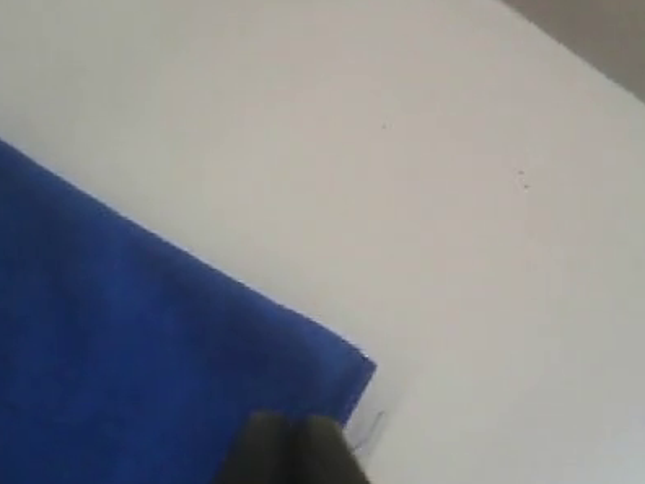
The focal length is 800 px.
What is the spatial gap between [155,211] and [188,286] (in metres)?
0.04

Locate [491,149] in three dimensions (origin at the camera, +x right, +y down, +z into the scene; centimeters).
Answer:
(7.0, -3.8, 33.8)

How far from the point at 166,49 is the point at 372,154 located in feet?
0.29

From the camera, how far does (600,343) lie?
0.994 feet

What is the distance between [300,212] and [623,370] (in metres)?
0.13

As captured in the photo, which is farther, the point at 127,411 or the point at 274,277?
the point at 274,277

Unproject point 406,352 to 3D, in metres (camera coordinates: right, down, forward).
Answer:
(0.028, 0.038, 0.274)

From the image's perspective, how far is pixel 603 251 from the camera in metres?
0.33

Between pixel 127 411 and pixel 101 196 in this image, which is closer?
pixel 127 411

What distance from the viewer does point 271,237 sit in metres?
0.28

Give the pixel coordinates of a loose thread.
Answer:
[375, 431]

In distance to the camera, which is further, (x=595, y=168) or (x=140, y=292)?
(x=595, y=168)

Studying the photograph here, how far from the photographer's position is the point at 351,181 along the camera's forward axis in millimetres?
304

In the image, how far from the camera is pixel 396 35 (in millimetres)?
354

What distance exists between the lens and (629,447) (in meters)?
0.28

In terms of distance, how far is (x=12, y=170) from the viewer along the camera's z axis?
0.792 ft

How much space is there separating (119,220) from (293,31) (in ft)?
0.43

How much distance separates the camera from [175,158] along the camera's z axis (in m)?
0.28
